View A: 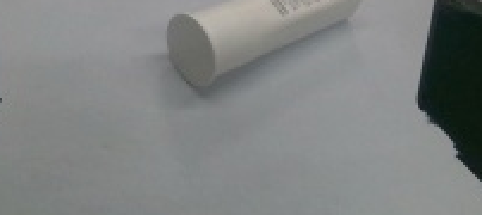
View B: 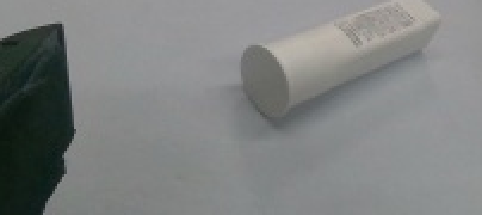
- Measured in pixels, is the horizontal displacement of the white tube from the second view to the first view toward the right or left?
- left
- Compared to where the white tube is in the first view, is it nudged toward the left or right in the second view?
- right
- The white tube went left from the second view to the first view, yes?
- yes
